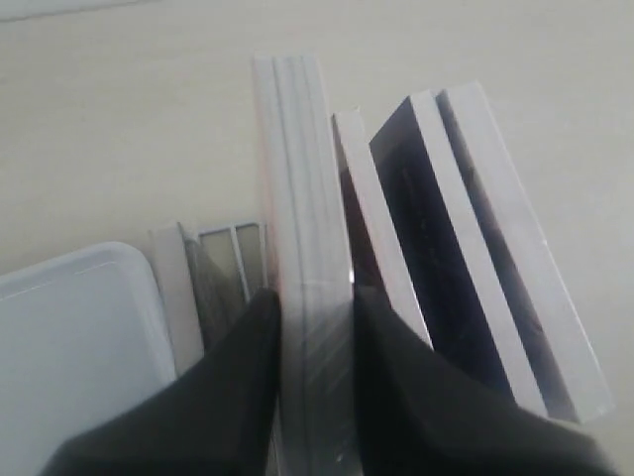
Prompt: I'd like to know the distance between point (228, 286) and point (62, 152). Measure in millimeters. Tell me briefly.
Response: The real-world distance between point (228, 286) and point (62, 152) is approximately 176 mm.

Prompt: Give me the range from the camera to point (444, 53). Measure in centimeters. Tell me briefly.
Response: The depth of point (444, 53) is 47.1 cm.

